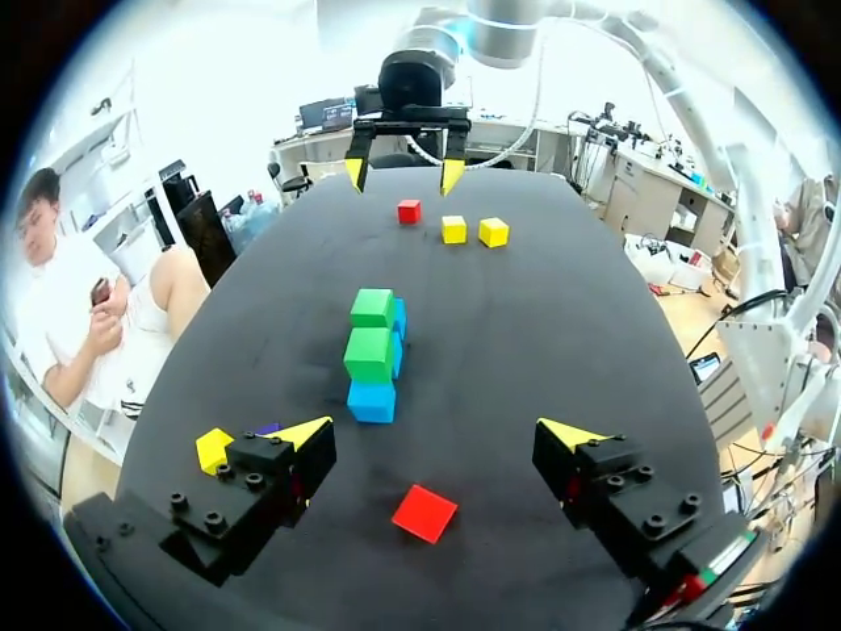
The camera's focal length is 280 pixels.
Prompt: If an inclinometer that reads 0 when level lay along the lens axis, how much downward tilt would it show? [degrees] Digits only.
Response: 46

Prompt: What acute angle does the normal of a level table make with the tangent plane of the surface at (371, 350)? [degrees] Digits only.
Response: 89

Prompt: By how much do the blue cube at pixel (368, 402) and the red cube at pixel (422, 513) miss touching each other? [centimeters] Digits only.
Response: 6.0

